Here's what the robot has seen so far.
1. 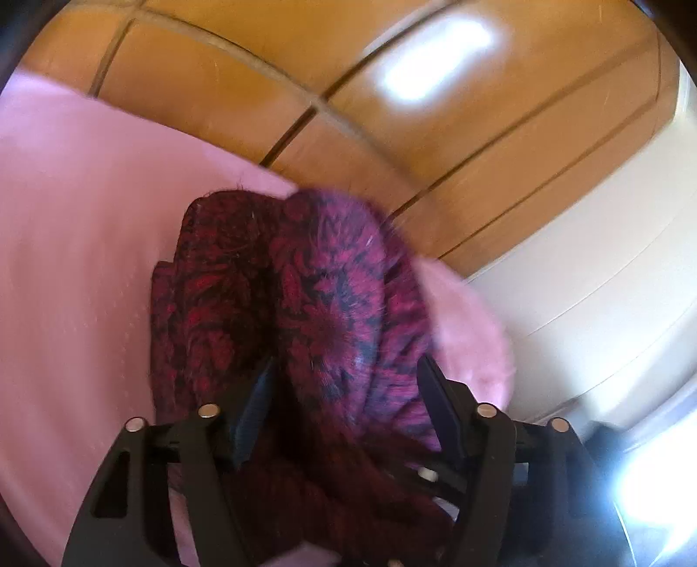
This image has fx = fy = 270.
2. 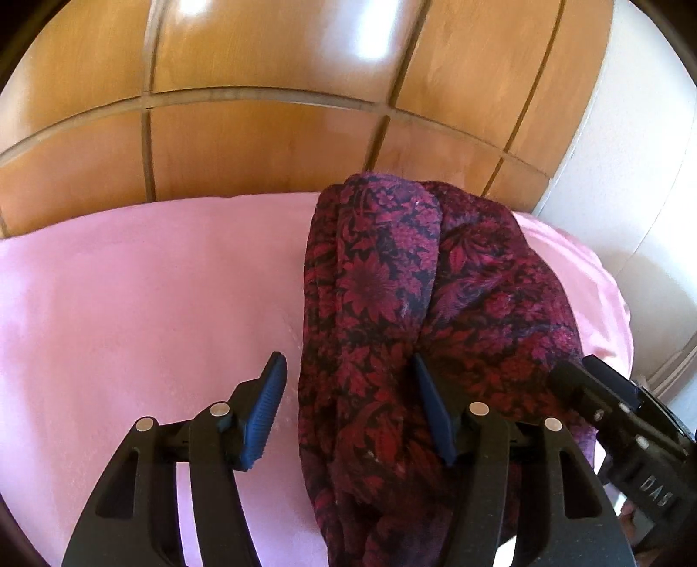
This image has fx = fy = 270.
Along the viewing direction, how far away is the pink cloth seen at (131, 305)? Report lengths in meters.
About 0.185 m from the camera.
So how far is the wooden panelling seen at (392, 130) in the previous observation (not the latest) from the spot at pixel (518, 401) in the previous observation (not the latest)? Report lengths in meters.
Around 1.243 m.
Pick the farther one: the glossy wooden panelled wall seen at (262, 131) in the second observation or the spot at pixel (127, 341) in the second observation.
The glossy wooden panelled wall seen at (262, 131) in the second observation is the farther one.
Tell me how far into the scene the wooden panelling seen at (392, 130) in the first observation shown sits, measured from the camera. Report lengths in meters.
Its depth is about 0.496 m.
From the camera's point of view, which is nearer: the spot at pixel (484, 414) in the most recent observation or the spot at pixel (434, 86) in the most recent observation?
The spot at pixel (484, 414) in the most recent observation is nearer the lens.
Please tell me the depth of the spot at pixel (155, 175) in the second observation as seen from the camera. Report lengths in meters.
It's roughly 0.327 m from the lens.
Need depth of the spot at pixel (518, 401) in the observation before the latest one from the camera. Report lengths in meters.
Somewhere near 1.017 m.
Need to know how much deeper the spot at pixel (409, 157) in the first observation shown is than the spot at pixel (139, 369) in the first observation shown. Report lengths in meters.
0.441 m, approximately.
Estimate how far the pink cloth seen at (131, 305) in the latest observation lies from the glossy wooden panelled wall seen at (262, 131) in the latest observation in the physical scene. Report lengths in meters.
About 0.327 m.
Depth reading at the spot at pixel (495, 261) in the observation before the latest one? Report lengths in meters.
I'd estimate 1.160 m.
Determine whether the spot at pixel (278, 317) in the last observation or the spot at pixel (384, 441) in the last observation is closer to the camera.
It's the spot at pixel (384, 441) in the last observation.
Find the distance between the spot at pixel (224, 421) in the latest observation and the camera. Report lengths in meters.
Maybe 0.070 m.
